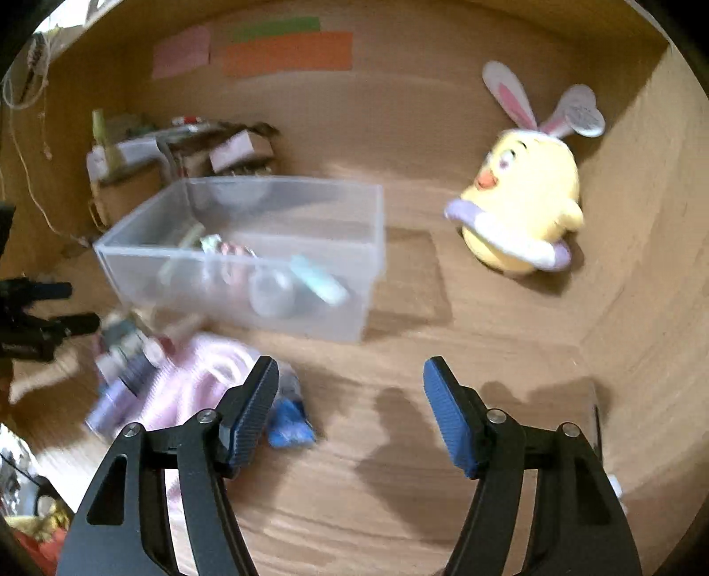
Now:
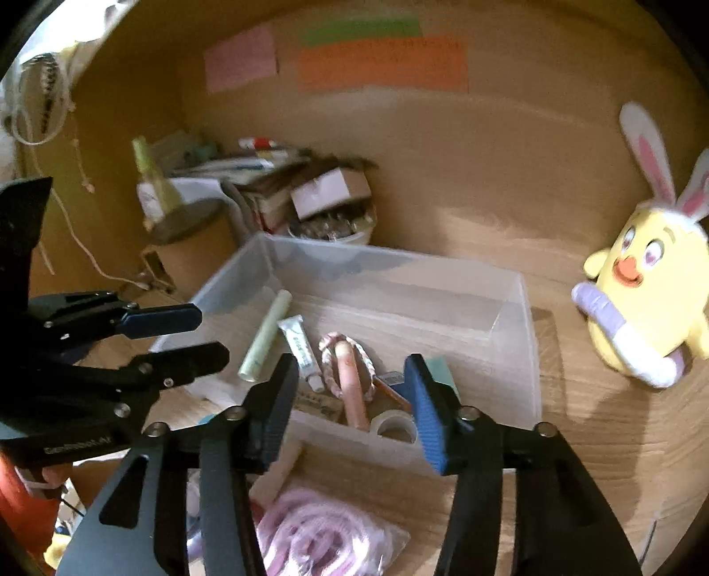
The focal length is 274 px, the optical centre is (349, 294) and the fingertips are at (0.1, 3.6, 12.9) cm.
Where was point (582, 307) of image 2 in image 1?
[452, 219]
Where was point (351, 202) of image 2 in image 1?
[256, 158]
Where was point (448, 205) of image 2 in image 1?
[337, 159]
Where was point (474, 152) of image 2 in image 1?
[358, 115]
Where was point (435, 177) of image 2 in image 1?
[326, 137]
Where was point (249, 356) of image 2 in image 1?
[167, 265]
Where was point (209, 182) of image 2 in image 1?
[149, 142]
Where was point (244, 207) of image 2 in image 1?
[173, 163]
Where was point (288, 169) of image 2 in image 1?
[208, 133]
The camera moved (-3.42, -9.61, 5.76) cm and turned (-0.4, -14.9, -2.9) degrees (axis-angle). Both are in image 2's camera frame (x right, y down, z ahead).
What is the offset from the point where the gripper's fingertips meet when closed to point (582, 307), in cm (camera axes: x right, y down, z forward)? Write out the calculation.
In image 1: (452, 219)
Lens distortion: too large to triangulate
Depth by eye ≈ 20.1 cm
Right of the camera ≈ 23.4 cm
Down from the camera ≈ 1.3 cm
From the fingertips = (right, down, depth) - fingertips = (23.4, 1.3, 20.1) - (0.1, 3.6, 12.9) = (23.3, -2.3, 7.2) cm
Between the fingers? no
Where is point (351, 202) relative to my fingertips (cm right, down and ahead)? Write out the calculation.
In image 1: (256, 158)
Lens distortion: too large to triangulate
Depth by eye ≈ 31.1 cm
Right of the camera ≈ 0.2 cm
Down from the camera ≈ -10.9 cm
From the fingertips = (right, down, depth) - fingertips = (0.2, -10.9, 31.1) - (0.1, 3.6, 12.9) = (0.1, -14.5, 18.2) cm
Between the fingers? no
